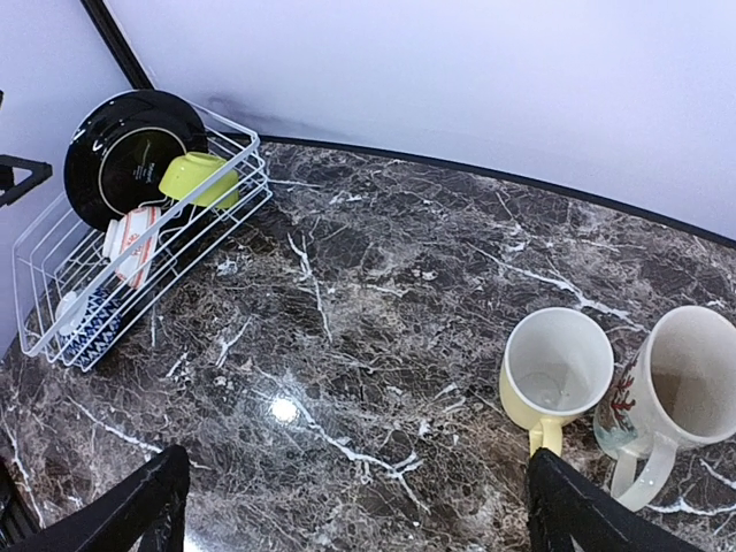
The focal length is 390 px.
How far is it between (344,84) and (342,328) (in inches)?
13.30

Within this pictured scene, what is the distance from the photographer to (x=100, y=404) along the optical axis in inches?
16.66

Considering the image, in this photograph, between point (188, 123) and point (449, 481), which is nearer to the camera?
point (449, 481)

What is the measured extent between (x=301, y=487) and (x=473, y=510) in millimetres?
155

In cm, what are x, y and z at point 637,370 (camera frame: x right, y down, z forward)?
(17.9, 6.0, 20.3)

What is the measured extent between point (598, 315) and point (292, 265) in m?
0.352

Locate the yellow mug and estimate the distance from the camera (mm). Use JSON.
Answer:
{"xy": [556, 368], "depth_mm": 311}

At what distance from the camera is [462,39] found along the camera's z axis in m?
0.374

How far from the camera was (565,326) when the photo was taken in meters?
0.270

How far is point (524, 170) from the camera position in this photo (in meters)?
0.481

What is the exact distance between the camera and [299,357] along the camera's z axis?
40.4 cm

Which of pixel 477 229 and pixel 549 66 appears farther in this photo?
pixel 477 229

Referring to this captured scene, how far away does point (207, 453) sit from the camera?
0.362 metres

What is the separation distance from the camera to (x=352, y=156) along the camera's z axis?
564 mm

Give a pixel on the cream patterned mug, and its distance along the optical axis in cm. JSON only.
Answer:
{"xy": [690, 385], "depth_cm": 23.1}

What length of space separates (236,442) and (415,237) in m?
0.301

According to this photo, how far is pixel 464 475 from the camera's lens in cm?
30.4

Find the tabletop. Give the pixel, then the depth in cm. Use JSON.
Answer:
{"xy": [380, 299], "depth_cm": 42.1}

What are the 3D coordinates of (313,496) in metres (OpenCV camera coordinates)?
(-0.040, 0.200, 0.320)

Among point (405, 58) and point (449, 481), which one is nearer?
point (449, 481)
